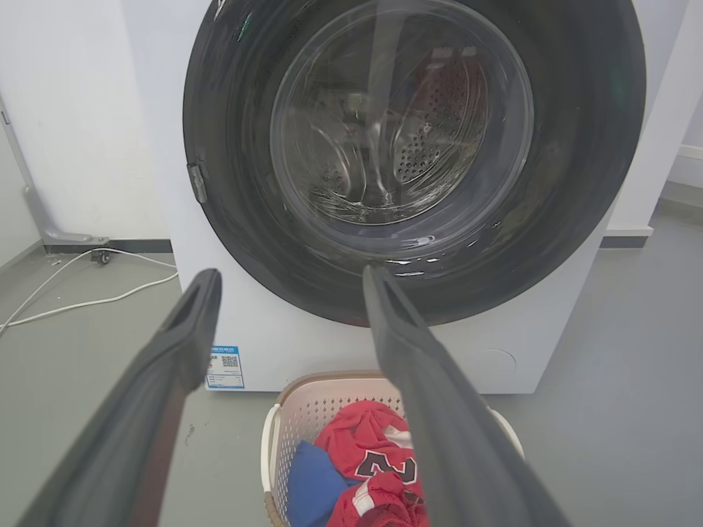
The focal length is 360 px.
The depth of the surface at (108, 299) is 91.5 centimeters.
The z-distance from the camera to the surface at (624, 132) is 38.7 centimeters.
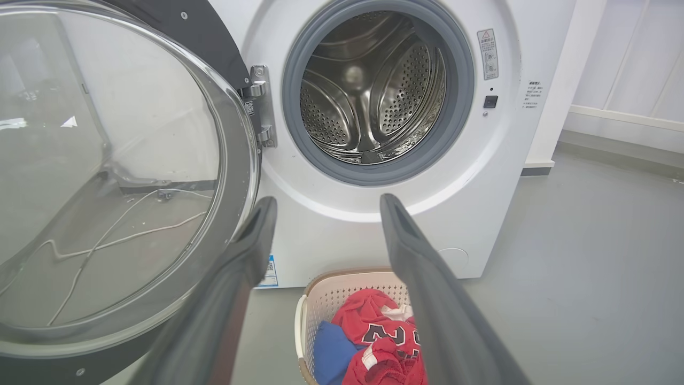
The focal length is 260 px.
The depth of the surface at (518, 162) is 51.3 centimeters.
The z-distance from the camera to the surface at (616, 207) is 98.3 centimeters.
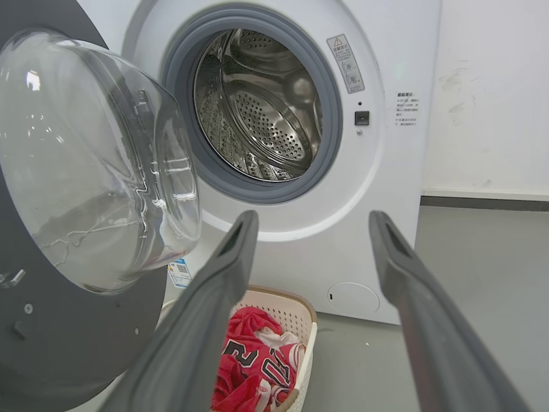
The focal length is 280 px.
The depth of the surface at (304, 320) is 56.7 centimeters.
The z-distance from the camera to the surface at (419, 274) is 7.4 centimeters.
